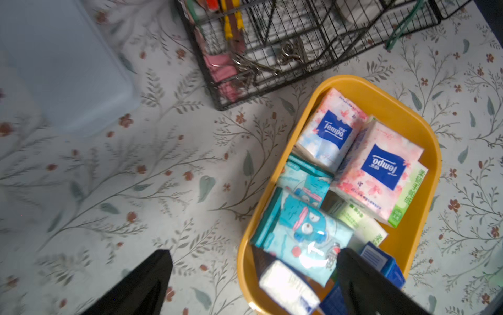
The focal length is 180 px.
jaw tip to the shallow yellow plastic storage box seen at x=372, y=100 distance = 20.9 cm
the stray tissue packet seen at x=302, y=178 forward offset from the jaw tips along the approach axis = 8.8 cm
sideways move to the stray tissue packet seen at x=302, y=178 = right 5.3 cm
